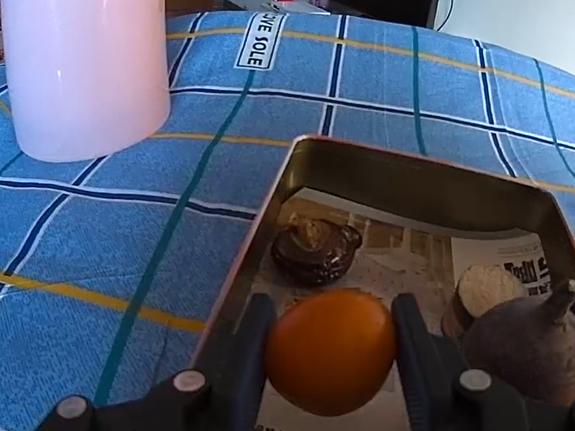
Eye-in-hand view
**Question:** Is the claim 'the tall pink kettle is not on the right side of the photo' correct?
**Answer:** Yes

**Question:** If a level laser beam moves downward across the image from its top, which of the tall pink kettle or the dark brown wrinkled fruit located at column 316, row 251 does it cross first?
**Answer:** The tall pink kettle

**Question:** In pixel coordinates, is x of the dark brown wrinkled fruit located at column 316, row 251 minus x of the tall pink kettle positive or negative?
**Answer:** Positive

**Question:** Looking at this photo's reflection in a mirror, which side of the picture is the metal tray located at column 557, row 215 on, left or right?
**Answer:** Left

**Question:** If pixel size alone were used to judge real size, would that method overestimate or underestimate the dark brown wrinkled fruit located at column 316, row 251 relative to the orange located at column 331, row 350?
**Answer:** Underestimate

